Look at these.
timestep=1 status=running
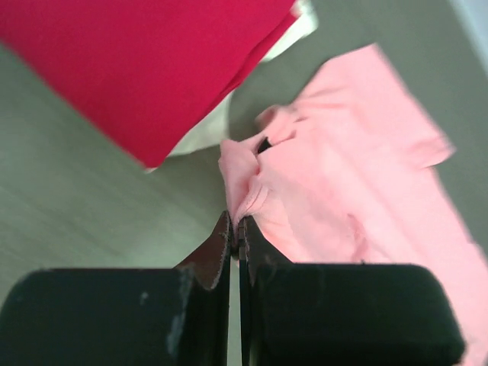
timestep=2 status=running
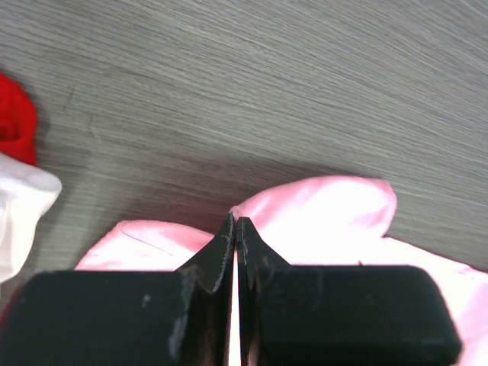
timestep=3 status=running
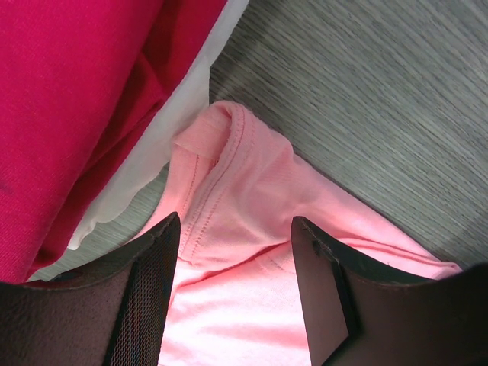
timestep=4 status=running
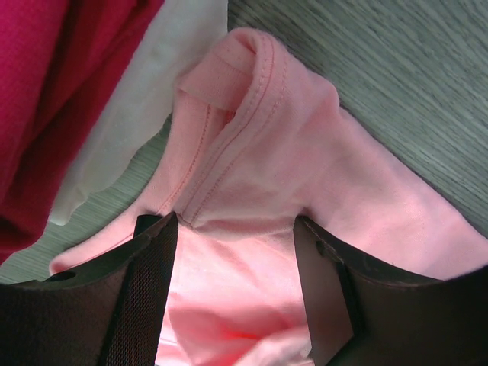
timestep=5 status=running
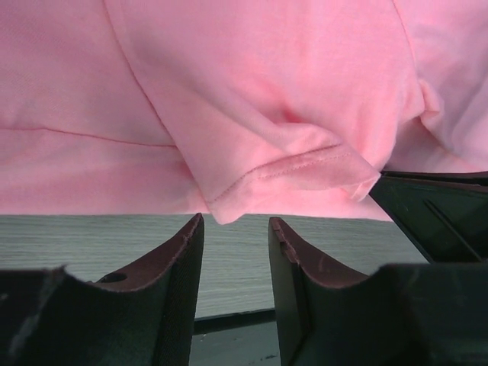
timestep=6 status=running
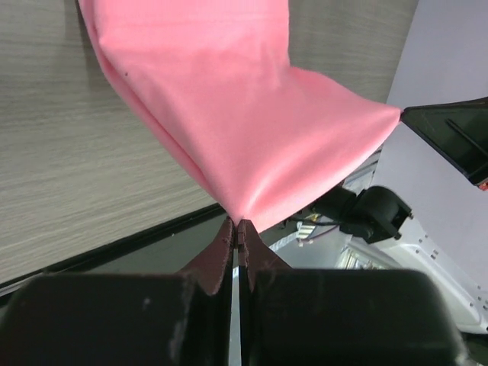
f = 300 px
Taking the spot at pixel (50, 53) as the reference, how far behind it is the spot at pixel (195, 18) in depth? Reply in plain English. Roughly 4.5 cm farther from the camera.
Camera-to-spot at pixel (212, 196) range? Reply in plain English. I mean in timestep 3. About 14.4 cm.
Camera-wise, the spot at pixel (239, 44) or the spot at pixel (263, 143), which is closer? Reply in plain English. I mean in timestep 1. It looks like the spot at pixel (239, 44) is nearer.
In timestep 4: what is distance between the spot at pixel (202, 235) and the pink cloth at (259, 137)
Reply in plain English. About 6.1 cm apart.
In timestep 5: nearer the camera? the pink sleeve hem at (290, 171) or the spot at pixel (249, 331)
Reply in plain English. The pink sleeve hem at (290, 171) is nearer.
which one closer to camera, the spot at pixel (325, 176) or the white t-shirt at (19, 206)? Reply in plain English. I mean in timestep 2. Going with the white t-shirt at (19, 206).
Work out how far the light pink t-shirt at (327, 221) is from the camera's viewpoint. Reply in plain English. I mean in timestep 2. It's 24.7 cm away.
